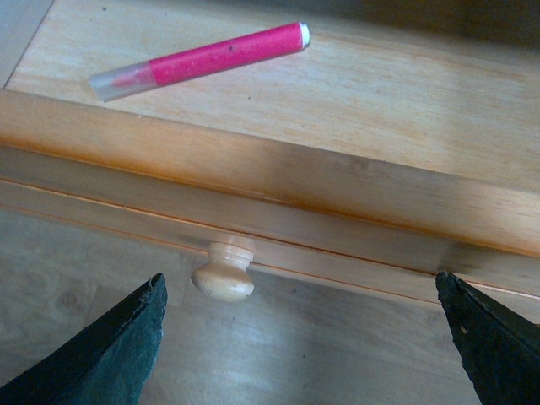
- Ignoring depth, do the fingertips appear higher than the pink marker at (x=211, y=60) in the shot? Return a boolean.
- False.
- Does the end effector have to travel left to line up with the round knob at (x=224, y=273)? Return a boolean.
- True
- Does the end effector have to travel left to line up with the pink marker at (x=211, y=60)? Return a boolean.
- True
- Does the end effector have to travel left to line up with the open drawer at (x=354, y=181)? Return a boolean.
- False
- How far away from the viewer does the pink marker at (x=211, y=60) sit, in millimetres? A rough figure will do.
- 171 mm.
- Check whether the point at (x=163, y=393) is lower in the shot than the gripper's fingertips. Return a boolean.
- True.
